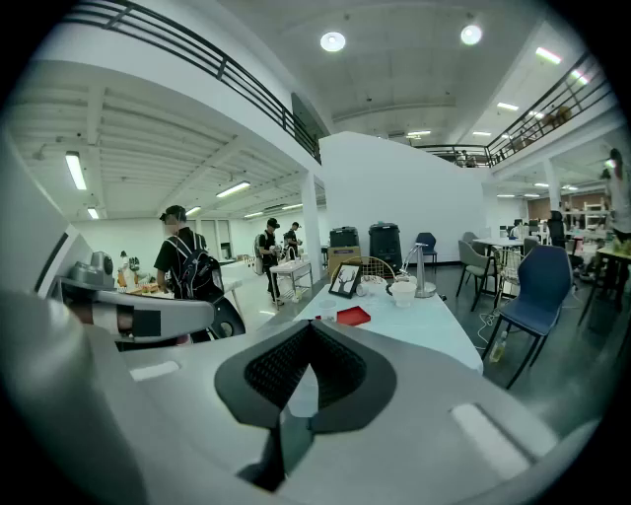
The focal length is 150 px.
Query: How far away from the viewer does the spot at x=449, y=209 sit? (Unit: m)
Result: I'd estimate 2.51 metres.
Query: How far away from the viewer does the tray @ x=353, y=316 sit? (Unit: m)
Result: I'd estimate 0.55 metres.
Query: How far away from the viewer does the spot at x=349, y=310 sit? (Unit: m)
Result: I'd estimate 0.59 metres.
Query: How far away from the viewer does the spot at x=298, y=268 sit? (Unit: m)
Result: I'd estimate 2.41 metres.
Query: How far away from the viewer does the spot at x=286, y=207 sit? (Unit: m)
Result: I'd estimate 5.39 metres.
